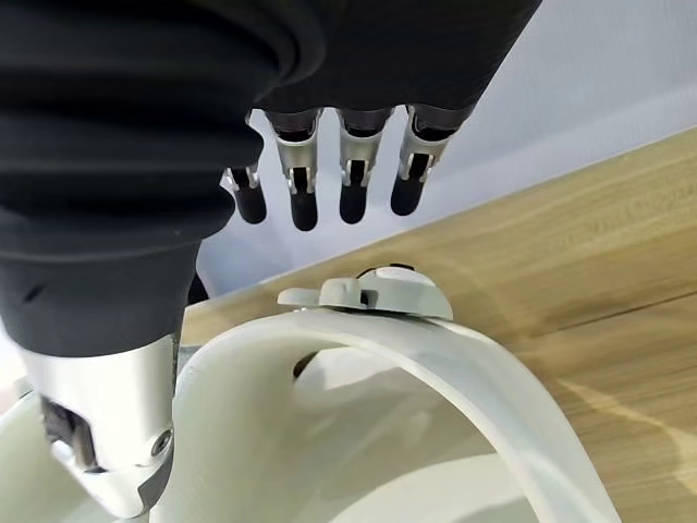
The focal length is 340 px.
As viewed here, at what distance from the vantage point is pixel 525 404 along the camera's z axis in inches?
3.82

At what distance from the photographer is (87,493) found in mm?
168

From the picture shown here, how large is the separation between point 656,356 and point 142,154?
0.849ft

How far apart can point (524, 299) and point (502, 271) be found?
0.068 feet

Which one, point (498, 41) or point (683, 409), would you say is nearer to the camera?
point (498, 41)

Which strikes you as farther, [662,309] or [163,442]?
[662,309]

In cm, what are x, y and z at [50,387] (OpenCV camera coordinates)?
(-5.5, 2.1, 6.7)

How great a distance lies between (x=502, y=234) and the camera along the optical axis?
21.3 centimetres

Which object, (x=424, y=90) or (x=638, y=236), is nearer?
(x=424, y=90)

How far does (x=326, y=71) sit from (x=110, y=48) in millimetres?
42

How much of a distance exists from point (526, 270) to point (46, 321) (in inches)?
8.88

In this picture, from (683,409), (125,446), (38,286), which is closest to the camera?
(38,286)

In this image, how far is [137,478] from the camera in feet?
0.269

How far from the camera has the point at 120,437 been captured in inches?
2.96

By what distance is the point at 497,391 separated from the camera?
0.091 m

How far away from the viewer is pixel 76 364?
6.5 centimetres

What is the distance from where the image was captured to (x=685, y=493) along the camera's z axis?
0.188 metres

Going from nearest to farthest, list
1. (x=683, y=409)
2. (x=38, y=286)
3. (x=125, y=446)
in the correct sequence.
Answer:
(x=38, y=286)
(x=125, y=446)
(x=683, y=409)

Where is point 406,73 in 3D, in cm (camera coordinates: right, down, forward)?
(1.6, -4.4, 7.4)

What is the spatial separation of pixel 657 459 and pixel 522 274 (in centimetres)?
12.7

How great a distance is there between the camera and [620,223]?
0.630ft

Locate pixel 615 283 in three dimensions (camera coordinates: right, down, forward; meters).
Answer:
(0.161, 0.003, 0.195)

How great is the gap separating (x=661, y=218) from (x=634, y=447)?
0.131 metres
